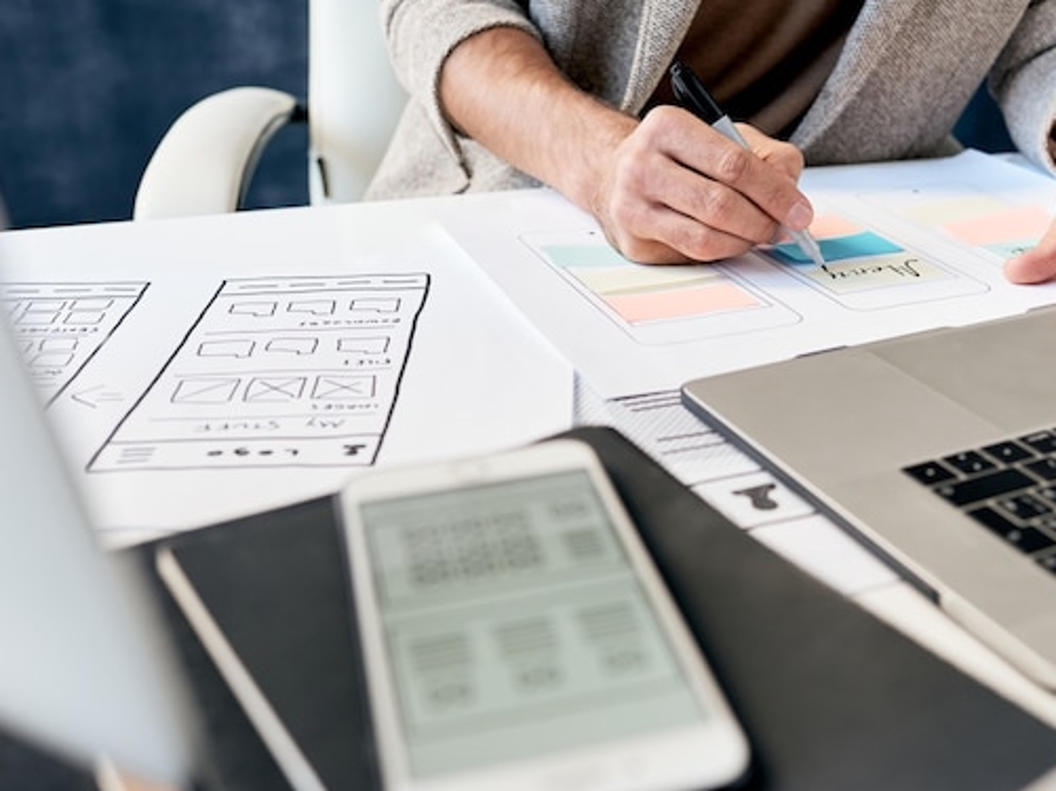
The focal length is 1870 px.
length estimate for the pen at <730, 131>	0.124 metres.
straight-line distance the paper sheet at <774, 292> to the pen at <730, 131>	0.104 metres.
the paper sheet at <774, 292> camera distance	0.820 metres.
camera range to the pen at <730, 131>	0.884 metres.
